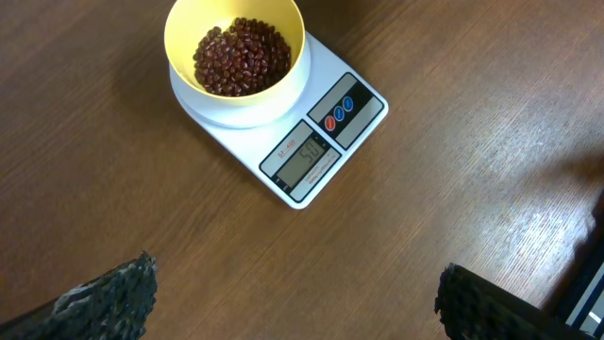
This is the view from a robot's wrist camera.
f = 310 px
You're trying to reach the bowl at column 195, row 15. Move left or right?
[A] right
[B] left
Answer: [B]
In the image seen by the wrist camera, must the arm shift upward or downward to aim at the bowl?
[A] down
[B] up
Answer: [B]
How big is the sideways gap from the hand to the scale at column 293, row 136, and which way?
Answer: left by 0.9 cm
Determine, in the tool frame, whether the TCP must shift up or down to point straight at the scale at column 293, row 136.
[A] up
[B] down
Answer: [B]
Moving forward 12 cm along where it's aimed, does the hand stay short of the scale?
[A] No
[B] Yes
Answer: [B]
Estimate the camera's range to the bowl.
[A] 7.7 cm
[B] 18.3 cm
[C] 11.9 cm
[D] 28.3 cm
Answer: [D]
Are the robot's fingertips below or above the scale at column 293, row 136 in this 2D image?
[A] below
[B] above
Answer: [A]
